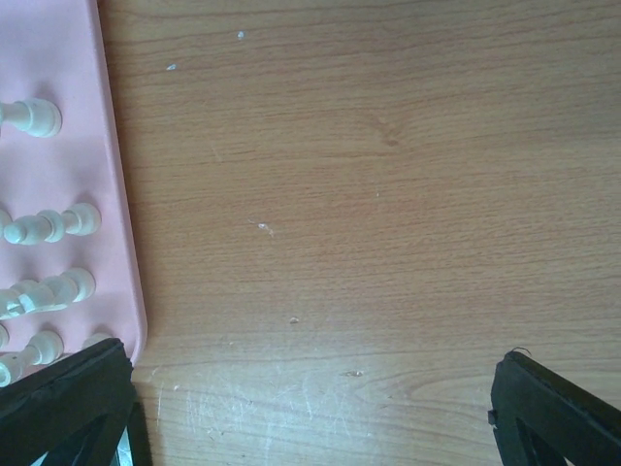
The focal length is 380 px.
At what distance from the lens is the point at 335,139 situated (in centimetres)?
16.6

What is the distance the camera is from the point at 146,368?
20.5 centimetres

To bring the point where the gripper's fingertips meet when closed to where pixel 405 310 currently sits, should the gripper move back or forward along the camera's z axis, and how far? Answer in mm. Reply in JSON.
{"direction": "forward", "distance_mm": 78}

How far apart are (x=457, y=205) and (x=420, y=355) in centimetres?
7.1

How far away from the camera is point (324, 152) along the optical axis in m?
0.17

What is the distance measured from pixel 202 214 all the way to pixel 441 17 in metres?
0.13

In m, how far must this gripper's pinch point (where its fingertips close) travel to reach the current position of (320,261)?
0.08

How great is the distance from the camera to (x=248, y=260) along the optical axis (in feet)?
0.60

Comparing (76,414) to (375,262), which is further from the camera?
(375,262)

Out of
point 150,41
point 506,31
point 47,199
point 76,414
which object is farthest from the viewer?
point 47,199

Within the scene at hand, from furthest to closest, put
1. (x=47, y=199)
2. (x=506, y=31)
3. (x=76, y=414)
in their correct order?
(x=47, y=199)
(x=506, y=31)
(x=76, y=414)

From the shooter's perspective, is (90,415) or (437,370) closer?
(90,415)

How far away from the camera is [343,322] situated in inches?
7.08

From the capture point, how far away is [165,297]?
19.5 cm

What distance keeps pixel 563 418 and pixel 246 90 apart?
0.519 feet

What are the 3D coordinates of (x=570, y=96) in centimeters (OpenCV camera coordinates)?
(10.1, -5.3, 14.6)

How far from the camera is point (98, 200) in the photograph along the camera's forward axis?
0.19 m

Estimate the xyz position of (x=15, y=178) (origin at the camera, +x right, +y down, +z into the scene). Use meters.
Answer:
(-0.154, -0.028, 0.195)

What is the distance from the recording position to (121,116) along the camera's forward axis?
7.14 inches

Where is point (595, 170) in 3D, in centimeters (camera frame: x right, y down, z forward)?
(11.3, -2.5, 14.9)

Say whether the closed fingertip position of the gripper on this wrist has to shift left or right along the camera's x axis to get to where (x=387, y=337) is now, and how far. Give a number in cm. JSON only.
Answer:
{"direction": "right", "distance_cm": 3.5}

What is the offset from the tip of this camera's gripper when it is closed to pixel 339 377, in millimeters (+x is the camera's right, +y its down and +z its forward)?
(13, 37, 90)

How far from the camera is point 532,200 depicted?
156 millimetres

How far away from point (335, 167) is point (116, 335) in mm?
144

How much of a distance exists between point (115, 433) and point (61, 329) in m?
0.15

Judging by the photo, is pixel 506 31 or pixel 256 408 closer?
pixel 506 31

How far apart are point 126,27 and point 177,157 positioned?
0.06 m
